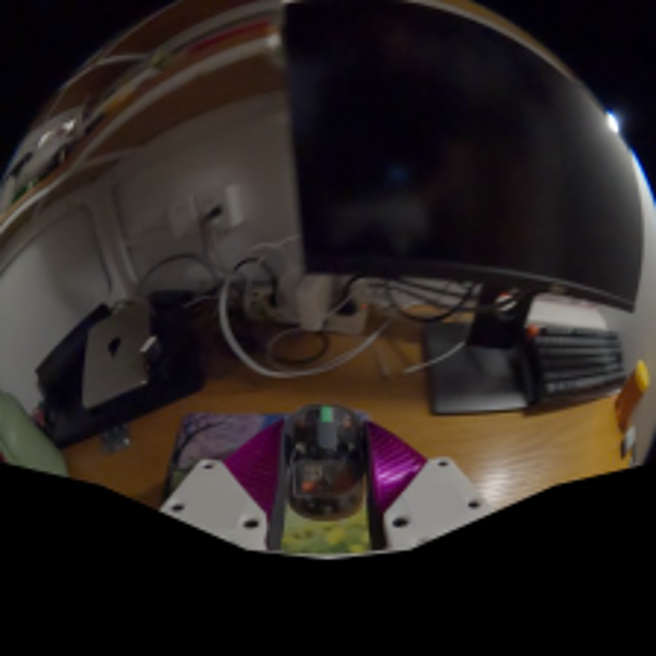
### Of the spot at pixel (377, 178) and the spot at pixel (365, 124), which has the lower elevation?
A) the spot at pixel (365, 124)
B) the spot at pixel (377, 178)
B

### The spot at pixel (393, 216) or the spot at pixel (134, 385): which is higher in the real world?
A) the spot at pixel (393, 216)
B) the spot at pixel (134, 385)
A

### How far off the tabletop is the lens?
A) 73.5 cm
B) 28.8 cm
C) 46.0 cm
B

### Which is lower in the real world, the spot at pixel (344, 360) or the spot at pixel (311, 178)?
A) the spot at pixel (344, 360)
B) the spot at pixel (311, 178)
A

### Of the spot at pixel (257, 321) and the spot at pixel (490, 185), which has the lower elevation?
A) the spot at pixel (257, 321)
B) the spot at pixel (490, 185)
A

